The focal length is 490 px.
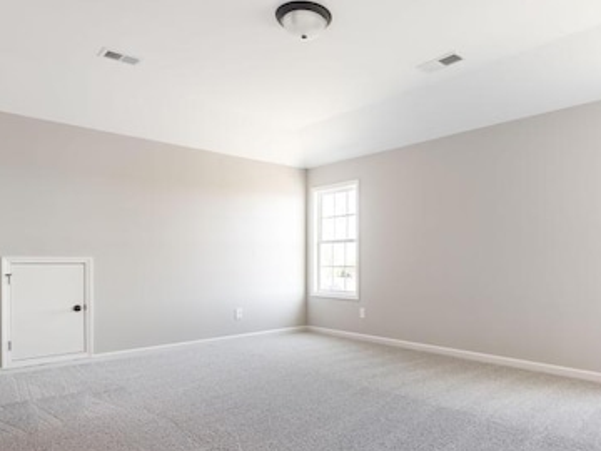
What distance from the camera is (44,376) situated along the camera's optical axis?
4.69 metres

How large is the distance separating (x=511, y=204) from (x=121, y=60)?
3777 millimetres

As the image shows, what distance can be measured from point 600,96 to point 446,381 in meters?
2.82

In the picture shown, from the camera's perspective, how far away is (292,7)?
3391 millimetres

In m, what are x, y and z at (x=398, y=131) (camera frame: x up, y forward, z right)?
(1.08, 5.65, 1.14)

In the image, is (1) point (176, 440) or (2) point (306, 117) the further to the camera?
(2) point (306, 117)

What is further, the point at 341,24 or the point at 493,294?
the point at 493,294

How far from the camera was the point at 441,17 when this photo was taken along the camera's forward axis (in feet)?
11.4

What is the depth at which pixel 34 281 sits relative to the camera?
5033mm

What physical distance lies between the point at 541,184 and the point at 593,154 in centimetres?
52

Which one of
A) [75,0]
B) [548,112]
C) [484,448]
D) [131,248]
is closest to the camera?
[484,448]

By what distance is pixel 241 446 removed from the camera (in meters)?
2.94

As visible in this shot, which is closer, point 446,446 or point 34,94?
point 446,446

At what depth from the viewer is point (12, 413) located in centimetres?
370

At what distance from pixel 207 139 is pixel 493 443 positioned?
180 inches

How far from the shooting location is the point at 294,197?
718 centimetres

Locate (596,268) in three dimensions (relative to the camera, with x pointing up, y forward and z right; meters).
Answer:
(-0.37, 4.05, 2.61)

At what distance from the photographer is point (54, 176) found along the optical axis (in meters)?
5.23

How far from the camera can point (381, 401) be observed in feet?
12.0

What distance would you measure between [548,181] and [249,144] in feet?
11.7

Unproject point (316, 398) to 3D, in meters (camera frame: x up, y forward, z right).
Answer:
(-1.36, 3.80, 0.14)

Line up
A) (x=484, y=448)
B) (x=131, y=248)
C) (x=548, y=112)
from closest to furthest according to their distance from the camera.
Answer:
(x=484, y=448) → (x=548, y=112) → (x=131, y=248)

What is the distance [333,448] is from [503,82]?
3.38 m
